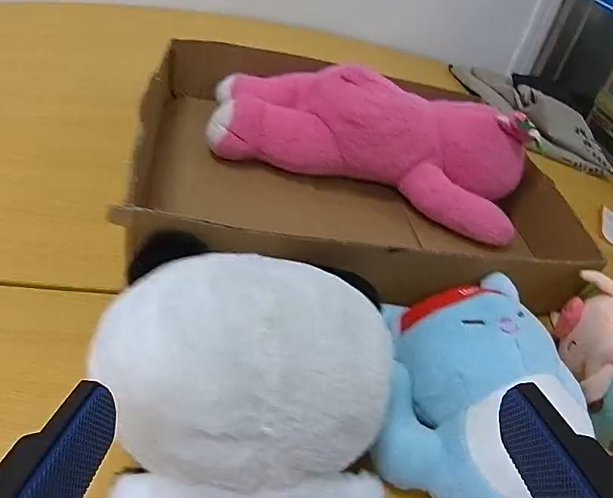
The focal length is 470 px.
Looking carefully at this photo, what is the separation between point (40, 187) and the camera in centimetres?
39.2

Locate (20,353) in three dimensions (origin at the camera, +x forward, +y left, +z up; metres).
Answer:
(0.272, 0.200, -0.073)

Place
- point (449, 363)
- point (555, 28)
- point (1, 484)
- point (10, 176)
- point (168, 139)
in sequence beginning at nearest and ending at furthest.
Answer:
1. point (1, 484)
2. point (449, 363)
3. point (10, 176)
4. point (168, 139)
5. point (555, 28)

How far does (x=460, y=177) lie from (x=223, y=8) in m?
0.709

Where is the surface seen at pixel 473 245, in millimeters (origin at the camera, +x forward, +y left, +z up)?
(492, -186, 4)

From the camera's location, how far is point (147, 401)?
196 mm

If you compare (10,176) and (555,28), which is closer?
(10,176)

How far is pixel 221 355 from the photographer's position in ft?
0.651

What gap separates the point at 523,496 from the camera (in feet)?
0.721

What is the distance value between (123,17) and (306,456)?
888mm

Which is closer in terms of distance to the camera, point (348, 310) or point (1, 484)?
point (1, 484)

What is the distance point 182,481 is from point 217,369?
0.066m

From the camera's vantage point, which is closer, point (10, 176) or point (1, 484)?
point (1, 484)

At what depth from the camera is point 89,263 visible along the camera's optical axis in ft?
1.134

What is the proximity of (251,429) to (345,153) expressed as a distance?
331mm

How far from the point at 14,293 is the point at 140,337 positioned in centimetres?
17.6

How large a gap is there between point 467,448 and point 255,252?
0.592 feet

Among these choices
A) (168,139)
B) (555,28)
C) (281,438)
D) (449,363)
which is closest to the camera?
(281,438)

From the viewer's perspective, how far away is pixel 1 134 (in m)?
0.433

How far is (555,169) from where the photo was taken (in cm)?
77.5

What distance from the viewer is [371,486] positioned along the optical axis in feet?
0.754

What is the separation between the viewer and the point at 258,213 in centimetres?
44.0

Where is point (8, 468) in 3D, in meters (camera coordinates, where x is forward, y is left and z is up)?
(0.069, 0.058, -0.043)
